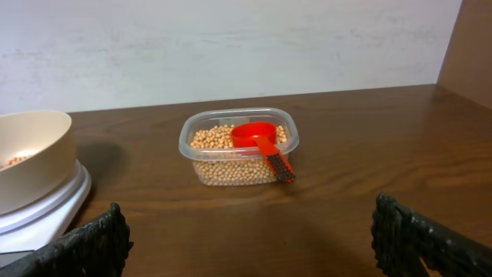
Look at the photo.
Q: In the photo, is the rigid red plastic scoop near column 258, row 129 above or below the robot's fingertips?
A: above
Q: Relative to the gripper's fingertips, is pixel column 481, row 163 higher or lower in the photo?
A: higher
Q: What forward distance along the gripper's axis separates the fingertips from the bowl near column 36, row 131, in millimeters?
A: roughly 257mm
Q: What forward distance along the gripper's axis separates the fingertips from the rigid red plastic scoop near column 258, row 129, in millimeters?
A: roughly 269mm
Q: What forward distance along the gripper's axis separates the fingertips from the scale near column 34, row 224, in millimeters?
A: roughly 143mm
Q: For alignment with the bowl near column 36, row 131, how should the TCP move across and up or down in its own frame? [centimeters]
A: left: 30.4cm, down: 7.1cm
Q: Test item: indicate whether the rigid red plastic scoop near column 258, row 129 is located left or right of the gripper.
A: right
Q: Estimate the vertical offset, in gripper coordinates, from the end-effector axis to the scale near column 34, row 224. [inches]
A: down: 5.4in
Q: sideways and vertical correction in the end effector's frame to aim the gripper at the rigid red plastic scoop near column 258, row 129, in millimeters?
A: right: 20mm, down: 72mm
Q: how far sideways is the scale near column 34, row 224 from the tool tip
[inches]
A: left: 9.5in
